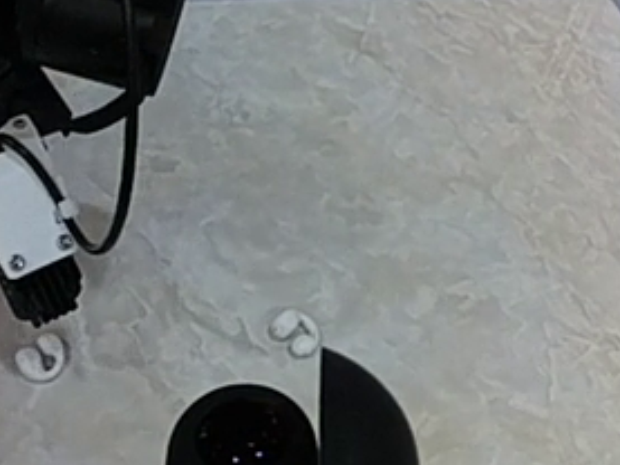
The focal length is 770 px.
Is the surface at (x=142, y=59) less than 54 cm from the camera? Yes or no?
Yes
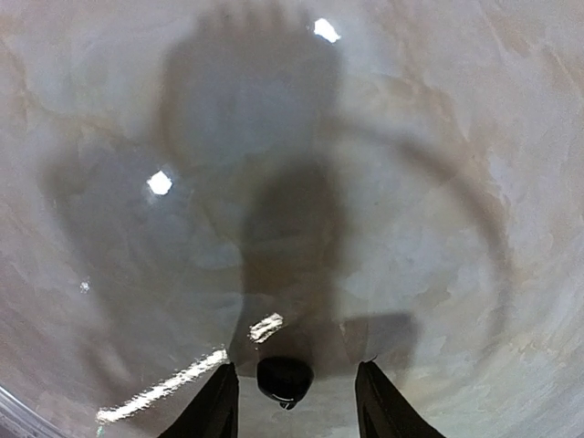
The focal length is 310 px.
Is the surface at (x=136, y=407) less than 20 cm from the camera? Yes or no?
Yes
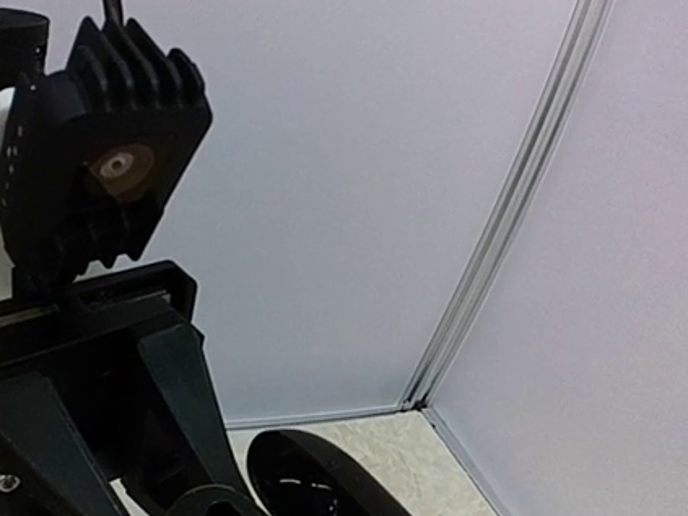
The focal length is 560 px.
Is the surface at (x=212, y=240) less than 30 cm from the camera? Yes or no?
No
